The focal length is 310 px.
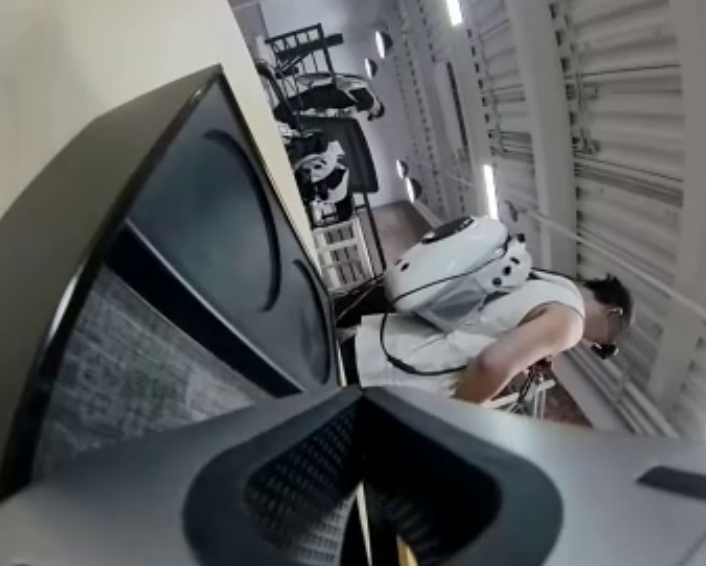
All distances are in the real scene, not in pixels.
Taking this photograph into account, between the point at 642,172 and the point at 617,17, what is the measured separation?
44.79 inches

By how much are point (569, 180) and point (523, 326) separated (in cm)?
268.3

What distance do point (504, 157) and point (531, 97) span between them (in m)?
1.62

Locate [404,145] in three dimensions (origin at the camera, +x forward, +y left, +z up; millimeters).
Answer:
(4800, -851, 2261)

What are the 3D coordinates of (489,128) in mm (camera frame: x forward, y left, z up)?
(3939, -1986, 2178)

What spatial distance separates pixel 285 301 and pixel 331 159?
118.5 centimetres

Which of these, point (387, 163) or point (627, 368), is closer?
point (627, 368)

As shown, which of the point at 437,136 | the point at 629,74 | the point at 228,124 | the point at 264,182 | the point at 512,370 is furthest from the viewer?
the point at 437,136

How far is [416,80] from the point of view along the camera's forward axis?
4.27 m

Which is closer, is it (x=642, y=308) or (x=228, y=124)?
(x=228, y=124)

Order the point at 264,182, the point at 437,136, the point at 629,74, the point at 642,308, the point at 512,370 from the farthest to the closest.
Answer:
1. the point at 437,136
2. the point at 642,308
3. the point at 629,74
4. the point at 512,370
5. the point at 264,182

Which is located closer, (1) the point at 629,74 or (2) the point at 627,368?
(1) the point at 629,74

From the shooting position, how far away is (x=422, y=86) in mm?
4297

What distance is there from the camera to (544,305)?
2.477ft

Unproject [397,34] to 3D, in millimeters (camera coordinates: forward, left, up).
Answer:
(4056, -723, 3968)

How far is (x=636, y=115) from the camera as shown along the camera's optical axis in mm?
1550

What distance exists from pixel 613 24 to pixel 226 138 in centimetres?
278.4

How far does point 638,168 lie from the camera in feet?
5.72

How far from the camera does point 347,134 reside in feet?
4.48

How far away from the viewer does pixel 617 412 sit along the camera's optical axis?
2.38 metres

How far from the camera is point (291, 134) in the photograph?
1195mm

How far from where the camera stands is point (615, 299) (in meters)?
0.85

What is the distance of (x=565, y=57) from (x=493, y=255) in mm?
2599
